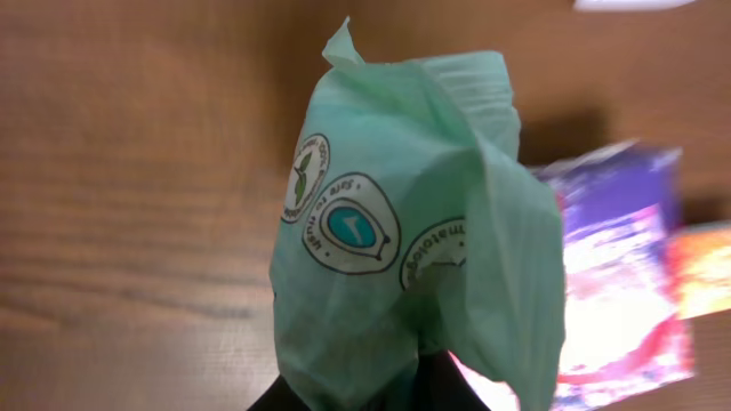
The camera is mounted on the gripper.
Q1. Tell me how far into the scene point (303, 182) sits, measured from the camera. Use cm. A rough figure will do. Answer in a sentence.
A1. The camera is separated from point (303, 182) by 8 cm.

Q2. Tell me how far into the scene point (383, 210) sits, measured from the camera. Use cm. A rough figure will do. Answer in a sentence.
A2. The camera is separated from point (383, 210) by 7 cm.

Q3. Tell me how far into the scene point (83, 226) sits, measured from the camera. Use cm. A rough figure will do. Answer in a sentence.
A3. The camera is separated from point (83, 226) by 19 cm.

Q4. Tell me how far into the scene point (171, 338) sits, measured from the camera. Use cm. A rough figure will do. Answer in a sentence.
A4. The camera is separated from point (171, 338) by 20 cm.

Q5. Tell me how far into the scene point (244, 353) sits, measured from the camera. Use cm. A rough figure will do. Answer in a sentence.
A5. The camera is separated from point (244, 353) by 21 cm.

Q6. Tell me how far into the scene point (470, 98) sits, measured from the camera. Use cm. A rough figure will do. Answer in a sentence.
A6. The camera is separated from point (470, 98) by 8 cm.

